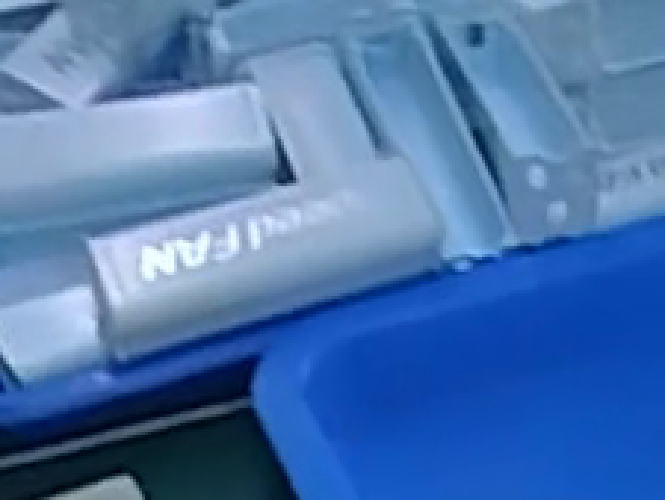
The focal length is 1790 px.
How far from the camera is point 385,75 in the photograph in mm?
630

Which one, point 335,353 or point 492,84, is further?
point 492,84

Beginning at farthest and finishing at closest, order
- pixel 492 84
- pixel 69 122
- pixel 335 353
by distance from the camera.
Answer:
pixel 492 84 > pixel 69 122 > pixel 335 353

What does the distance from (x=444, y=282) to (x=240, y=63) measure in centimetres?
13.0

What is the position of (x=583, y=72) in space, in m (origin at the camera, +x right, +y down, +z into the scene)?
(0.084, -0.060, 0.599)

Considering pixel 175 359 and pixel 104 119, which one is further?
pixel 104 119

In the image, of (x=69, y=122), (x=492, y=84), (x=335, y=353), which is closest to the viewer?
(x=335, y=353)

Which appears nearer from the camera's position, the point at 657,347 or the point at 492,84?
the point at 657,347

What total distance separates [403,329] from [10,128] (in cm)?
15.6

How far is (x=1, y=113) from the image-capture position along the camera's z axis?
60.0 cm

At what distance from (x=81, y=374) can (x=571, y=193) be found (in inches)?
6.31

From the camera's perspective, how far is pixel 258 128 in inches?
23.78

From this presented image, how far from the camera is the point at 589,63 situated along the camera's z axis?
1.959ft

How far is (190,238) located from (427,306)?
0.07m

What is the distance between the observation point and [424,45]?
2.033ft

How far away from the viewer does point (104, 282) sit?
20.63 inches

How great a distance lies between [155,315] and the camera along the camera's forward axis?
1.719ft

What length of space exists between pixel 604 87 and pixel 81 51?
180 mm

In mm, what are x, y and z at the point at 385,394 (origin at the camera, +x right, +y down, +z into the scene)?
(16, 43, 536)

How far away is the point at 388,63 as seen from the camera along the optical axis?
24.65 inches

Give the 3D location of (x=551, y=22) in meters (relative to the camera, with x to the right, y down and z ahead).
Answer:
(0.076, -0.079, 0.620)

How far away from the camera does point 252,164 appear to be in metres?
0.59
